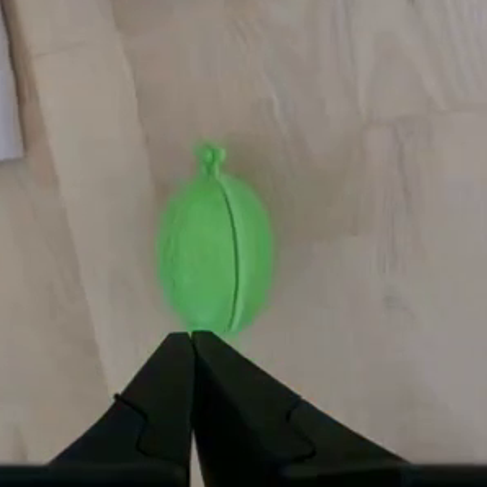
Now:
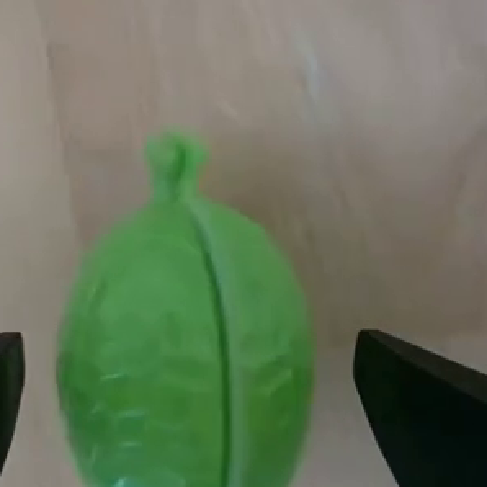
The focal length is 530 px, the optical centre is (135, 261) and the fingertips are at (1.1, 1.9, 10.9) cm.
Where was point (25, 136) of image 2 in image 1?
[122, 136]
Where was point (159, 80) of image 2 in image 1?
[196, 103]
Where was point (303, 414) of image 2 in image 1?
[271, 275]
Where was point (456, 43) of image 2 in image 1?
[344, 91]
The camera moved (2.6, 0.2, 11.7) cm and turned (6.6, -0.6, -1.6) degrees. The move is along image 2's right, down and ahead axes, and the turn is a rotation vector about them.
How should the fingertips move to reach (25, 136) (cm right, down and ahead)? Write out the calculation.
In image 1: (122, 136)
Lens distortion: small
With the camera's turn undone = (122, 136) rotated by (-6.6, 0.6, 1.6) degrees = (130, 199)
Parallax in x = 130 - 25 = 105 px
Pixels from centre = 130 - 135 = -5 px
Depth = (focal length * move right - pixels from centre * move ahead) / parallax = (530 * 2.6 - (-5) * 11.7) / 105 = (1378 - (-58.5)) / 105 = 1436.5 / 105 = 13.7 cm
Right of the camera = (x - centre x) * depth / focal length = (25 - 135) * 13.7 / 530 = -2.8 cm
Down from the camera = (y - centre y) * depth / focal length = (136 - 261) * 13.7 / 530 = -3.2 cm
Offset = (right, down, depth) - fingertips = (-2.8, -3.2, 13.7) - (1.1, 1.9, 10.9) = (-3.9, -5.1, 2.8) cm
Between the fingers? no
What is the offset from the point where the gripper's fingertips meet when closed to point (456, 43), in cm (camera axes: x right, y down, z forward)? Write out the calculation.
In image 1: (344, 91)
Lens distortion: small
With the camera's turn undone = (344, 91) rotated by (-6.6, 0.6, 1.6) degrees = (348, 161)
Parallax in y = 161 - 43 = 118 px
Pixels from centre = 161 - 261 = -100 px
Depth = (focal length * move down - pixels from centre * move ahead) / parallax = (530 * 0.2 - (-100) * 11.7) / 118 = (106 - (-1170)) / 118 = 1276 / 118 = 10.8 cm
Right of the camera = (x - centre x) * depth / focal length = (456 - 135) * 10.8 / 530 = 6.5 cm
Down from the camera = (y - centre y) * depth / focal length = (43 - 261) * 10.8 / 530 = -4.4 cm
Offset = (right, down, depth) - fingertips = (6.5, -4.4, 10.8) - (1.1, 1.9, 10.9) = (5.4, -6.3, -0.1) cm
Between the fingers? no
